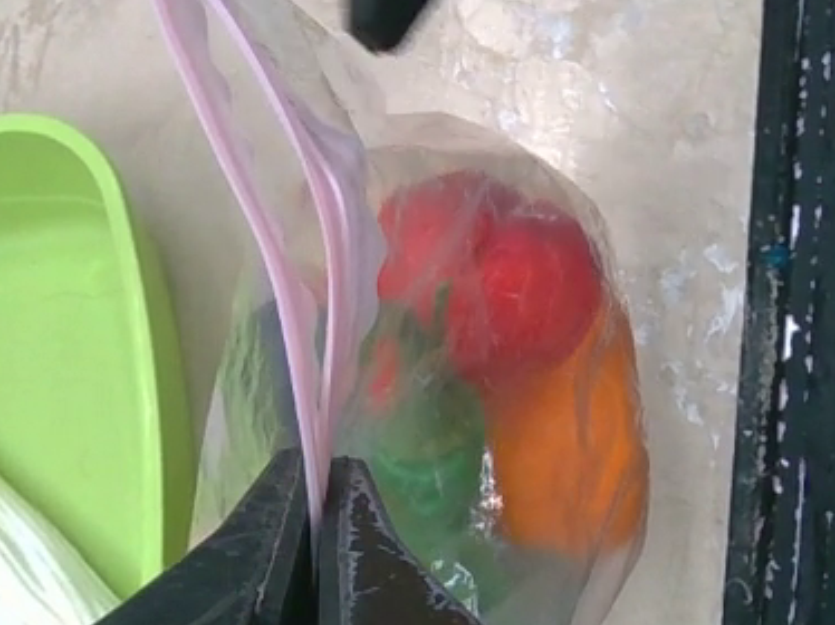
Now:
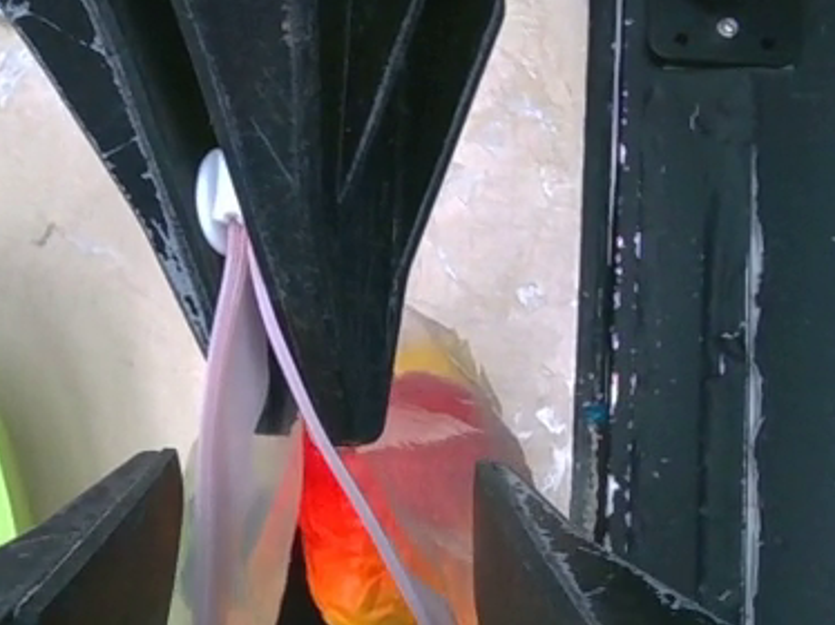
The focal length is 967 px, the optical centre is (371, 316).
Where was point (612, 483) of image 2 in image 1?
[791, 325]
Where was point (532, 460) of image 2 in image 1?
[695, 302]
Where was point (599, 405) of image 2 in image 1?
[780, 248]
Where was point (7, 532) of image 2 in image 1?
[142, 329]
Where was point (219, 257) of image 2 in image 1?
moved
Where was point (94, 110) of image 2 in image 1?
moved
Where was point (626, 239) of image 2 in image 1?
[812, 61]
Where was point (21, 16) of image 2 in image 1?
moved
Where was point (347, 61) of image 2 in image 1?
moved
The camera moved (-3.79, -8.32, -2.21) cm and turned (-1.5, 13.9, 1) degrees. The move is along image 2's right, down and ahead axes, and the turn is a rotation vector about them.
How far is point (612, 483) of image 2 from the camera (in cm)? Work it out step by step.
Same point in image 1: (791, 325)
Lens distortion: small
Corrected for the turn = (791, 325) rotated by (1.5, -13.9, -1) degrees = (534, 295)
Disparity in y = 295 − 483 = -188 px
Pixels from centre = 295 − 316 = -21 px
Depth = (focal length × move down − pixels from centre × move ahead) ÷ disparity = (967 × (-8.32) − (-21) × (-2.21)) ÷ (-188) = (-8045.44 − 46.41) ÷ (-188) = -8091.85 ÷ (-188) = 43.0 cm
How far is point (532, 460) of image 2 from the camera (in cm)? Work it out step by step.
Same point in image 1: (695, 302)
Lens distortion: small
Corrected for the turn = (695, 302) rotated by (1.5, -13.9, -1) degrees = (449, 274)
Disparity in y = 274 − 460 = -186 px
Pixels from centre = 274 − 316 = -42 px
Depth = (focal length × move down − pixels from centre × move ahead) ÷ disparity = (967 × (-8.32) − (-42) × (-2.21)) ÷ (-186) = (-8045.44 − 92.82) ÷ (-186) = -8138.26 ÷ (-186) = 43.8 cm
